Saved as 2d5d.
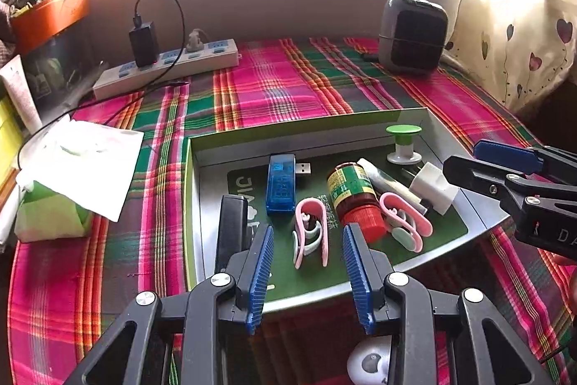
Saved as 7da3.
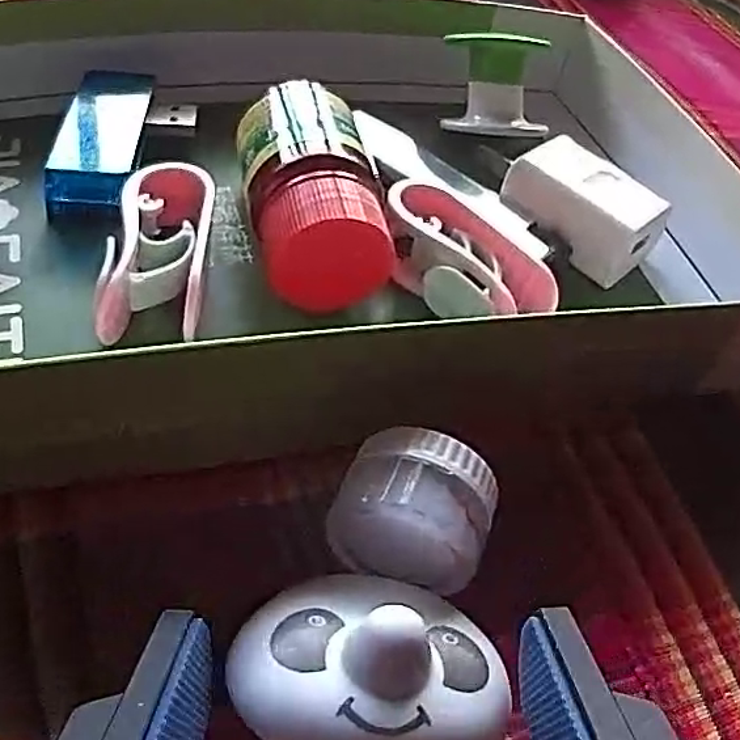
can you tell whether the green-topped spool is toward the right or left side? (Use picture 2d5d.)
right
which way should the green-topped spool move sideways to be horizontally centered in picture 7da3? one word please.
left
